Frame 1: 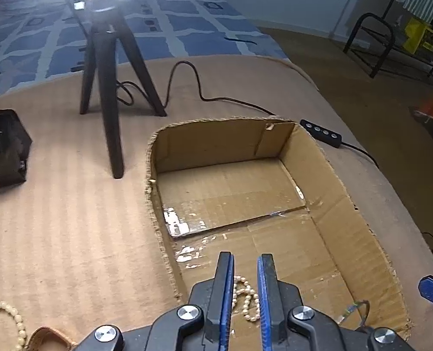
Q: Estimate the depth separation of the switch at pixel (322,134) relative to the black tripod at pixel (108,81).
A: around 13.4 cm
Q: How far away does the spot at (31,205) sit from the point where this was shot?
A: around 24.1 cm
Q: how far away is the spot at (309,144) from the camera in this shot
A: around 27.9 cm
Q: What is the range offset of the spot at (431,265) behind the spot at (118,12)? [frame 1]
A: around 6.4 cm
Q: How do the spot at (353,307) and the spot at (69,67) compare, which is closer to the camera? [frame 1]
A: the spot at (353,307)
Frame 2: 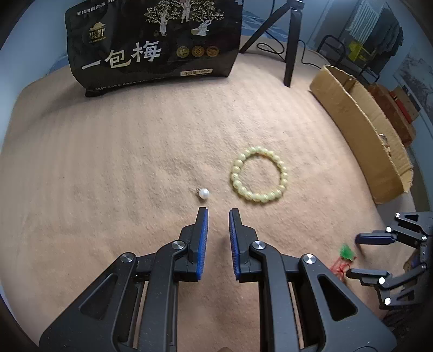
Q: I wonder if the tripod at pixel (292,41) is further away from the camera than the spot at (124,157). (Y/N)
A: Y
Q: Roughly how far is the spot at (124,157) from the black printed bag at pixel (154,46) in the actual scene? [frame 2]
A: around 14.7 cm
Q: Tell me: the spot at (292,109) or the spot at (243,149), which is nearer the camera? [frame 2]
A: the spot at (243,149)
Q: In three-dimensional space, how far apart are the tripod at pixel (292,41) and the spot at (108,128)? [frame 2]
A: around 32.2 cm
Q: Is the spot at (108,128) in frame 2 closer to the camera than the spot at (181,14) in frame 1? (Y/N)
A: Y
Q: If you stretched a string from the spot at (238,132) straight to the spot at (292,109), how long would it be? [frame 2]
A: around 11.1 cm
